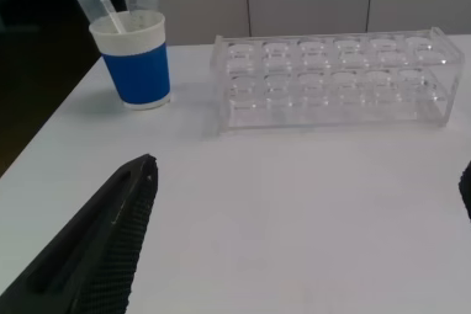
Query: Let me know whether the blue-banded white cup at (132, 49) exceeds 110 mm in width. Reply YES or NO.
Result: NO
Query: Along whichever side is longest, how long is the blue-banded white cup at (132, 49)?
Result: 10.3 cm
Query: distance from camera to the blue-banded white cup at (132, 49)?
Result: 40.6 cm
